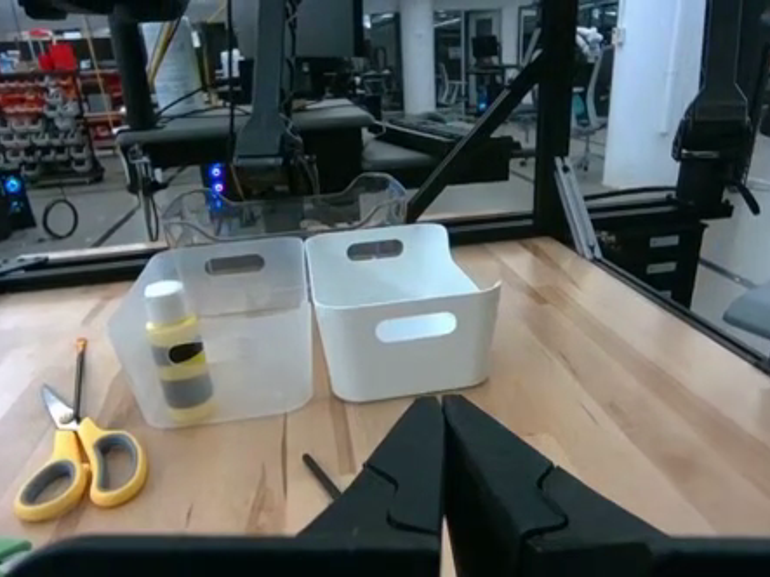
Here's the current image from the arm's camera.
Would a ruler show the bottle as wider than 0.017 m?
Yes.
